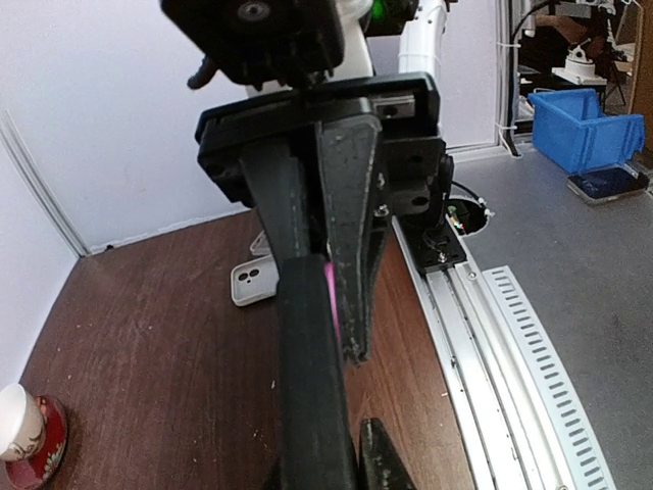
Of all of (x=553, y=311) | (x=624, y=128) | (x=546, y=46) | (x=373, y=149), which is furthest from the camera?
(x=546, y=46)

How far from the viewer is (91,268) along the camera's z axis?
0.62 metres

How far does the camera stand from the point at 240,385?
14.43 inches

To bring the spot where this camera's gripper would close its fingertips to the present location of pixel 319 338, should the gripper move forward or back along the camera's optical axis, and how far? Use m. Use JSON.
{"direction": "back", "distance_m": 0.020}

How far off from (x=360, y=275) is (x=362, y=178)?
0.03 m

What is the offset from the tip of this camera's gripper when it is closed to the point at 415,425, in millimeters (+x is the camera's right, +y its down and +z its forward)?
(76, 110, 205)

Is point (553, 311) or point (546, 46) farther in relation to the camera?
point (546, 46)

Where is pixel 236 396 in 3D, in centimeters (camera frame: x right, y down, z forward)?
(-11.3, 15.9, 35.7)

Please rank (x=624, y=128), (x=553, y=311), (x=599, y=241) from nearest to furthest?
(x=553, y=311)
(x=599, y=241)
(x=624, y=128)

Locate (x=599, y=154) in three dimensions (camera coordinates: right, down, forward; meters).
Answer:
(0.495, -0.190, 0.495)

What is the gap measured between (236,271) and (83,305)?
0.34 metres

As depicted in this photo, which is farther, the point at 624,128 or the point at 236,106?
the point at 624,128

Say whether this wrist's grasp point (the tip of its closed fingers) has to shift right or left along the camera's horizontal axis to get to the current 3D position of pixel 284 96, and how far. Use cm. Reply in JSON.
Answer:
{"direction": "left", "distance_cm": 2.1}

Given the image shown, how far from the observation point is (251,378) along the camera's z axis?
0.37m

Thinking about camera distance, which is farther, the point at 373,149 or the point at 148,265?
the point at 148,265

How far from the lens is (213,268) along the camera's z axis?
0.53 meters

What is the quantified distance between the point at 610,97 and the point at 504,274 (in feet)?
12.66

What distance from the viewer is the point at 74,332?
1.581 feet

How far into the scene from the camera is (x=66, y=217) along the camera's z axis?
25.86 inches

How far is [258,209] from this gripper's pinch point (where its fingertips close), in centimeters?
7.6

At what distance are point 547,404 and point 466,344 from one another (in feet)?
0.37

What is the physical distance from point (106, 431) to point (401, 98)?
0.48 meters

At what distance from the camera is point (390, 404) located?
12.58 inches

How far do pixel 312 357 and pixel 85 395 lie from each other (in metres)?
0.51

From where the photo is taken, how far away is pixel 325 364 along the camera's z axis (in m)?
0.07

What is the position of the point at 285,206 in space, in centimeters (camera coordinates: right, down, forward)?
(-1.6, -1.6, 11.0)

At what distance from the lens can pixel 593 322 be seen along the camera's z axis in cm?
32.2
